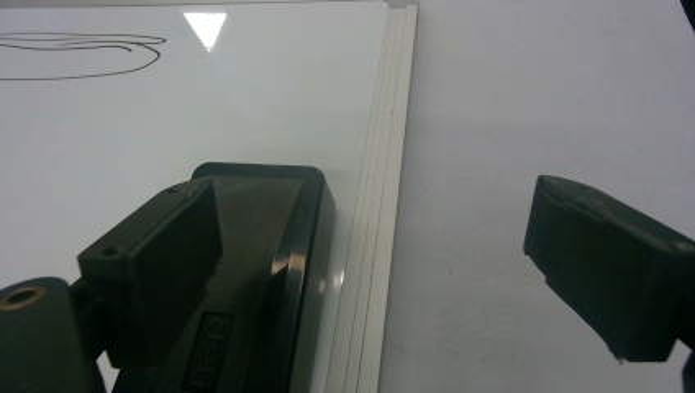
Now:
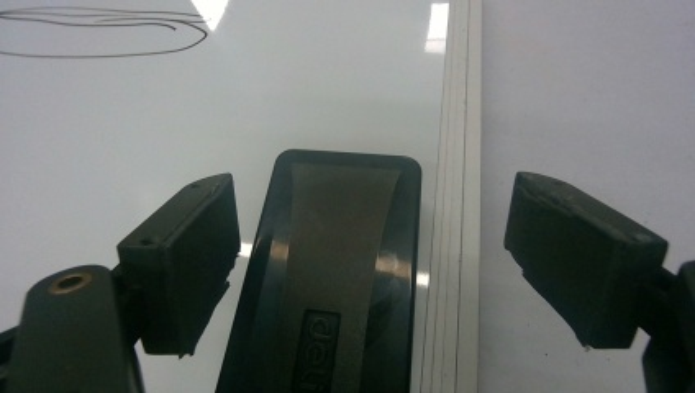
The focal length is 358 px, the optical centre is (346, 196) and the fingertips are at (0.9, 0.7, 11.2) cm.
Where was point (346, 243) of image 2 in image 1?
[246, 249]
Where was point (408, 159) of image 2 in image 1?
[314, 169]
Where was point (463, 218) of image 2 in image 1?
[379, 225]
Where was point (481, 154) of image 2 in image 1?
[401, 162]
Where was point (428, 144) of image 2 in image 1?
[353, 154]
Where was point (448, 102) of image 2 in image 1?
[376, 113]
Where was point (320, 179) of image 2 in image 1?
[230, 189]
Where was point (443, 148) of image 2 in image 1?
[367, 156]
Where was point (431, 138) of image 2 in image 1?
[357, 147]
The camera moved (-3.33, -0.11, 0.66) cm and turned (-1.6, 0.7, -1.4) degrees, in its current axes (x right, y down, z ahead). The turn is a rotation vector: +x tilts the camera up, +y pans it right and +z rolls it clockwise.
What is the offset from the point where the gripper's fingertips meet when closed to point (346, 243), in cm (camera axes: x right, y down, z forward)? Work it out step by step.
Match in image 1: (246, 249)
Lens distortion: small
Corrected for the turn = (246, 249) rotated by (1.6, -0.7, 1.4) degrees = (240, 236)
Disparity in x = 240 - 346 = -106 px
Pixels from centre = 240 - 346 = -106 px
Depth = (focal length × move right - pixels from centre × move ahead) / disparity = (358 × (-3.33) - (-106) × 0.66) / (-106) = (-1192.14 - (-69.96)) / (-106) = -1122.18 / (-106) = 10.6 cm
Right of the camera = (x - centre x) × depth / focal length = (346 - 346) × 10.6 / 358 = 0.0 cm
Down from the camera = (y - centre y) × depth / focal length = (243 - 196) × 10.6 / 358 = 1.4 cm
Offset = (right, down, depth) - fingertips = (0.0, 1.4, 10.6) - (0.9, 0.7, 11.2) = (-0.9, 0.7, -0.6) cm
If I closed now, would that point be between the fingertips? yes
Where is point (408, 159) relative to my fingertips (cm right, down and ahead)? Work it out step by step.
Match in image 1: (314, 169)
Lens distortion: small
Corrected for the turn = (314, 169) rotated by (1.6, -0.7, 1.4) degrees = (310, 158)
Disparity in x = 310 - 408 = -98 px
Pixels from centre = 310 - 346 = -36 px
Depth = (focal length × move right - pixels from centre × move ahead) / disparity = (358 × (-3.33) - (-36) × 0.66) / (-98) = (-1192.14 - (-23.76)) / (-98) = -1168.38 / (-98) = 11.9 cm
Right of the camera = (x - centre x) × depth / focal length = (408 - 346) × 11.9 / 358 = 2.1 cm
Down from the camera = (y - centre y) × depth / focal length = (159 - 196) × 11.9 / 358 = -1.2 cm
Offset = (right, down, depth) - fingertips = (2.1, -1.2, 11.9) - (0.9, 0.7, 11.2) = (1.2, -1.9, 0.7) cm
If I closed now, would that point be between the fingertips? maybe
